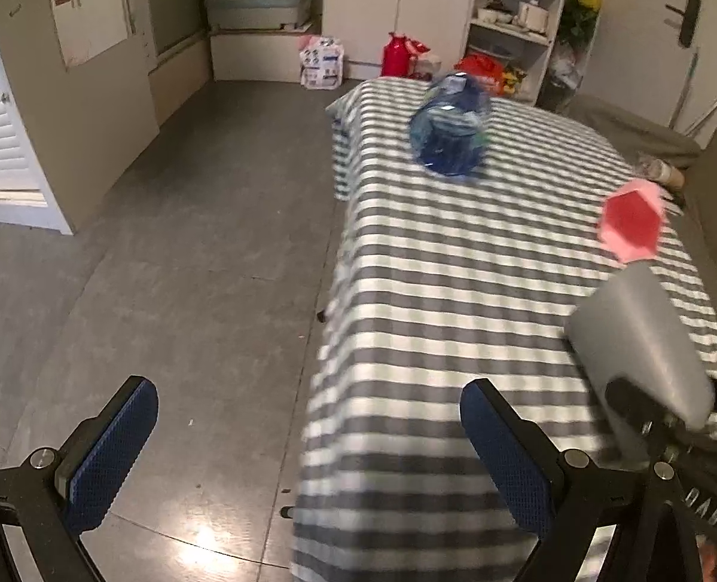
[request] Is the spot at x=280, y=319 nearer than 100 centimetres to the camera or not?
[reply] Yes
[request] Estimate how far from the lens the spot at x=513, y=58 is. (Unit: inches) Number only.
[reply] 64.3
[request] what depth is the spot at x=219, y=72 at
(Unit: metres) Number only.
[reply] 1.564
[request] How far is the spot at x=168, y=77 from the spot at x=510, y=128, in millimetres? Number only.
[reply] 1460
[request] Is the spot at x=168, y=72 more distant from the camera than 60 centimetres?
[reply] Yes
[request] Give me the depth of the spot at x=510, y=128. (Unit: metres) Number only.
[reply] 0.397
